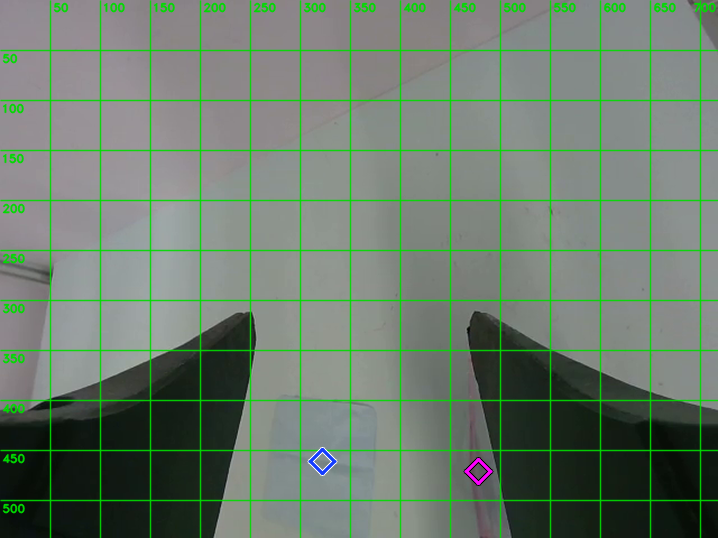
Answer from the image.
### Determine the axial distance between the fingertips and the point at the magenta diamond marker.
27 millimeters

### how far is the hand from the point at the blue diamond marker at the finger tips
377 millimeters

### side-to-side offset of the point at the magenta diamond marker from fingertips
104 millimeters to the right

